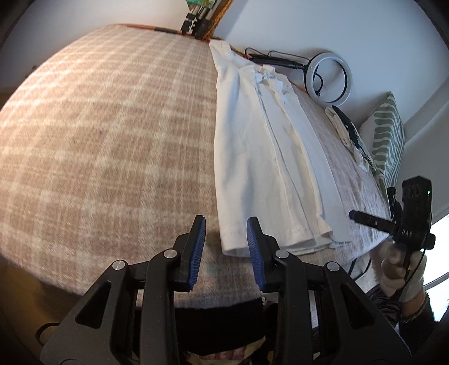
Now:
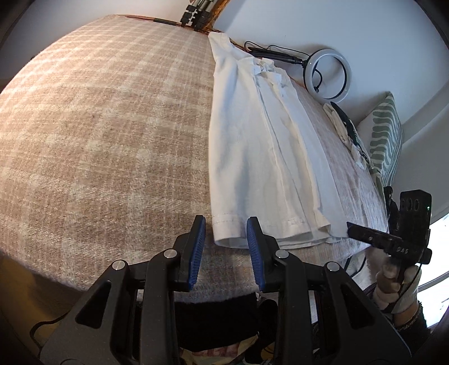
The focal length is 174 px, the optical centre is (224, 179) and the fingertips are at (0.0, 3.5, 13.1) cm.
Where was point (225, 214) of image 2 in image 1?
[232, 225]
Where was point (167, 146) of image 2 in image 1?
[174, 161]
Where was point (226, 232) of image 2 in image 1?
[233, 243]
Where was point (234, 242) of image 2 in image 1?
[241, 252]
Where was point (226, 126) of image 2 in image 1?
[230, 137]
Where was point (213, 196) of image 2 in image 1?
[220, 208]
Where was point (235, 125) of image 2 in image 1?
[239, 136]
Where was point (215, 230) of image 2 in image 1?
[223, 241]
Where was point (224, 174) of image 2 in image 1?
[230, 186]
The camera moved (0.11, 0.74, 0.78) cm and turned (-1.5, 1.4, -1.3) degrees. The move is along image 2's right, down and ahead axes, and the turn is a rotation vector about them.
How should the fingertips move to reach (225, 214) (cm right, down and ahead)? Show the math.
Same point in image 1: (232, 225)
Lens distortion: small
Without the rotation = (232, 225) rotated by (1.5, -1.4, 1.3) degrees = (227, 220)
Parallax in y = 220 - 214 = 6 px, too small to triangulate
Depth by eye: about 12.7 cm
Right of the camera = (x - centre x) * depth / focal length = (225 - 224) * 12.7 / 174 = 0.1 cm
Down from the camera = (y - centre y) * depth / focal length = (214 - 179) * 12.7 / 174 = 2.6 cm
Offset = (right, down, depth) - fingertips = (0.1, 2.6, 12.7) - (0.0, 3.5, 13.1) = (0.1, -0.9, -0.4) cm
Between the fingers? yes
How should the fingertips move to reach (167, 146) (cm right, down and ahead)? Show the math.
Same point in image 1: (174, 161)
Lens distortion: small
Without the rotation = (174, 161) rotated by (1.5, -1.4, 1.3) degrees = (170, 155)
Parallax in y = 155 - 146 = 9 px, too small to triangulate
Depth by eye: about 15.0 cm
Right of the camera: about -5.2 cm
Down from the camera: about -3.0 cm
Offset = (right, down, depth) - fingertips = (-5.2, -3.0, 15.0) - (0.0, 3.5, 13.1) = (-5.2, -6.5, 1.9) cm
Between the fingers? no
